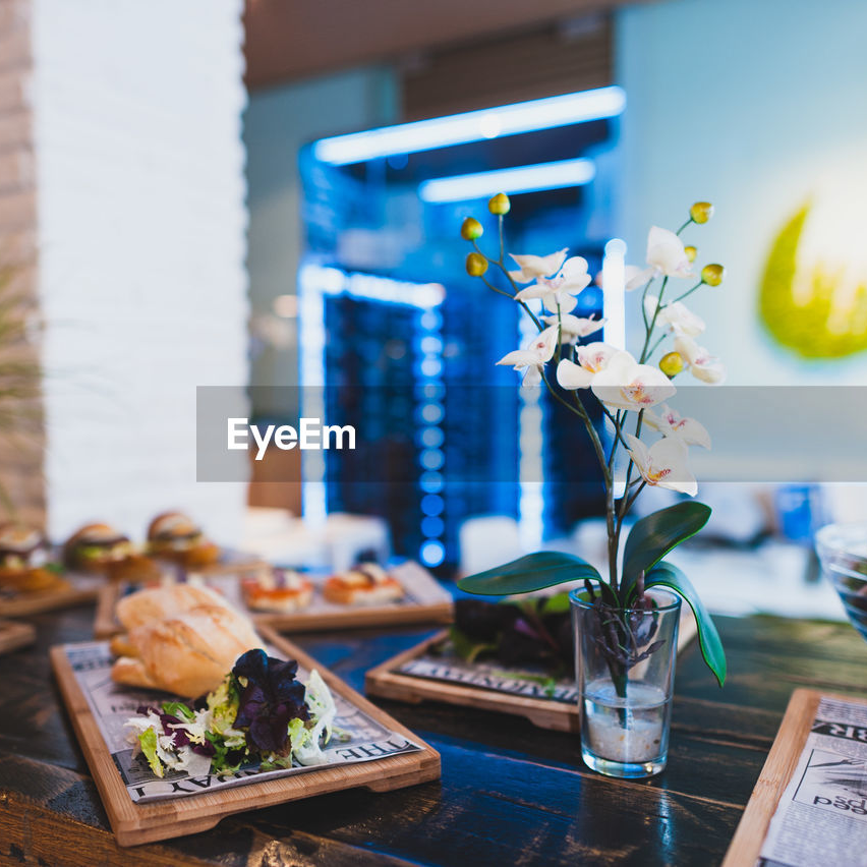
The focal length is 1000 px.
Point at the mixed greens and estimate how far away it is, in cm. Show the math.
Position in the image: (242, 721)
Endpoints: (130, 742), (336, 706)
Span in pixels = √((336 − 130)² + (742 − 706)²) = 209 px
Physical span ≈ 12.2 cm
Distance from the camera = focal length × physical span / span in pixels = 1000 × 12.2 / 209 = 58.4 cm
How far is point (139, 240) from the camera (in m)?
1.380
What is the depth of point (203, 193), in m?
1.480
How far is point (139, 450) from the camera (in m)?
1.388
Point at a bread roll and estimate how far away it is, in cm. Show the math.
Position in the image: (187, 651)
Endpoints: (112, 675), (253, 630)
Span in pixels = √((253 − 112)² + (675 − 630)²) = 148 px
Physical span ≈ 10.4 cm
Distance from the camera = focal length × physical span / span in pixels = 1000 × 10.4 / 148 = 70.3 cm
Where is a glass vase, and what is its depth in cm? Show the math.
Position in the image: (627, 681)
Endpoints: (624, 776), (646, 591)
Span in pixels = √((646 − 624)² + (776 − 591)²) = 186 px
Physical span ≈ 11.1 cm
Distance from the camera = focal length × physical span / span in pixels = 1000 × 11.1 / 186 = 59.7 cm
